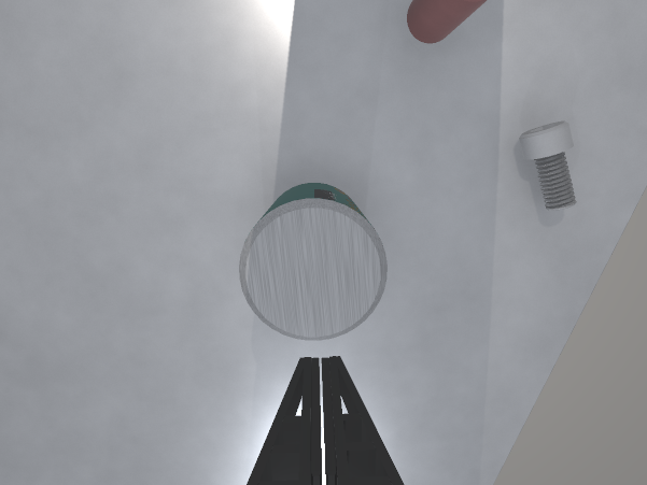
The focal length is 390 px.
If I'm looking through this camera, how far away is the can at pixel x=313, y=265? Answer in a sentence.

The range from the camera to the can at pixel x=313, y=265 is 0.19 metres.

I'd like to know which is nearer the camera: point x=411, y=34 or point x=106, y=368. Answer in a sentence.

Point x=411, y=34 and point x=106, y=368 differ in depth, and the closer of them is point x=411, y=34.

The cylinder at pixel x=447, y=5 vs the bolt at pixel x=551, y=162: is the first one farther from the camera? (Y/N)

N

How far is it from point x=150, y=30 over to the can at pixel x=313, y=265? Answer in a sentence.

The actual distance between point x=150, y=30 and the can at pixel x=313, y=265 is close to 0.21 metres.

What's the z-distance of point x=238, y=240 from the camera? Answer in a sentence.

The scene depth at point x=238, y=240 is 0.30 metres.

